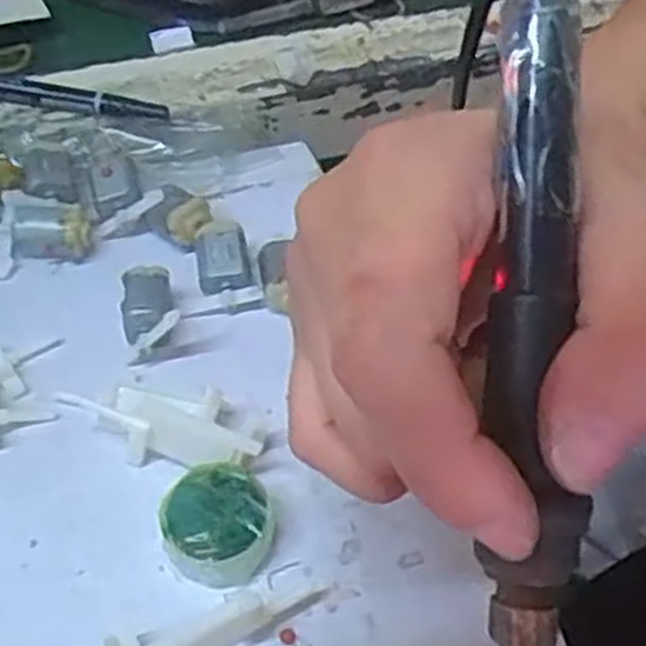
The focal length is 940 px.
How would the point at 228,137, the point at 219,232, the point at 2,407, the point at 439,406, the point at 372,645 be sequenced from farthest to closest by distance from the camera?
the point at 228,137 > the point at 219,232 > the point at 2,407 > the point at 372,645 > the point at 439,406

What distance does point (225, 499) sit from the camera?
0.279 m

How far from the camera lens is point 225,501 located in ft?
0.913

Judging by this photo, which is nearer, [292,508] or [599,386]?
[599,386]

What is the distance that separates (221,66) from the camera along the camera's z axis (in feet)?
1.415

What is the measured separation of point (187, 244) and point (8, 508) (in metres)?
0.124

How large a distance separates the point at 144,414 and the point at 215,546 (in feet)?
0.167

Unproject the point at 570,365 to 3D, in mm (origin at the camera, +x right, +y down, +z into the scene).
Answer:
(44, 7, 170)

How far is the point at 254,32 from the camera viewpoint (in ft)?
1.535

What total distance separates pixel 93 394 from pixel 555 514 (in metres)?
0.190

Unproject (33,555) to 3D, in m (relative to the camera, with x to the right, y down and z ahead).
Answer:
(-0.087, 0.070, 0.284)

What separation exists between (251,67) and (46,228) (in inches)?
5.21

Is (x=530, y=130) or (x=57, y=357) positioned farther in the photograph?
(x=57, y=357)

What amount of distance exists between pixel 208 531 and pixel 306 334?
0.082 m

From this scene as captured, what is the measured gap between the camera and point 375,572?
0.931 ft

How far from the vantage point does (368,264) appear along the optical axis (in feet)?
0.548

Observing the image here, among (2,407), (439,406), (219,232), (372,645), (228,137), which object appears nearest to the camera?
(439,406)

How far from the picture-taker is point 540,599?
0.180 meters

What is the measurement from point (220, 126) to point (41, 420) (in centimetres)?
16.0

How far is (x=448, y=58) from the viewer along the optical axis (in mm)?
449

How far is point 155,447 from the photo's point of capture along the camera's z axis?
0.990 feet

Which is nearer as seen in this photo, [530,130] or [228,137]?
[530,130]

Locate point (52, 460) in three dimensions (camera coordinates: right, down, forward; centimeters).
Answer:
(-8.8, 4.5, 30.6)
